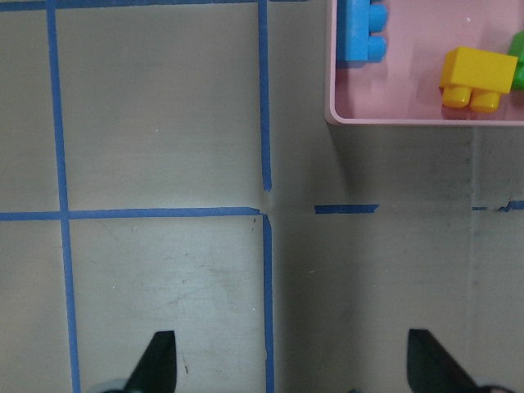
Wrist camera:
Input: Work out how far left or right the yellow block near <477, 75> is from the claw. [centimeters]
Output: Right by 20.8cm.
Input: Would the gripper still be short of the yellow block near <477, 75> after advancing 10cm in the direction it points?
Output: Yes.
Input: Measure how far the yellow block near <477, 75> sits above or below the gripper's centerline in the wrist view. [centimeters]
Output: Up by 15.7cm.
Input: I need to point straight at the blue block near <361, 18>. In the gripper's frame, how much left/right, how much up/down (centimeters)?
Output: Right by 8.7cm, then up by 21.6cm.
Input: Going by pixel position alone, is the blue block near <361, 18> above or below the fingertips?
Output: Above.
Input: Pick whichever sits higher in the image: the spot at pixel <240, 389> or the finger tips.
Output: The finger tips.
